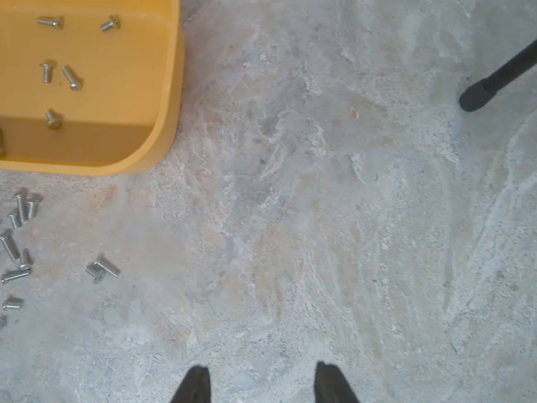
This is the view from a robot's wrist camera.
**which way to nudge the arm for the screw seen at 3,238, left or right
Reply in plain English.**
From what I can see, left.

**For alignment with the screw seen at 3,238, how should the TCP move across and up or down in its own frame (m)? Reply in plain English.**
You'd move 0.224 m to the left and 0.104 m down.

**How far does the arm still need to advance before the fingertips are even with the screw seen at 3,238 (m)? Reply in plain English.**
The screw seen at 3,238: 0.197 m.

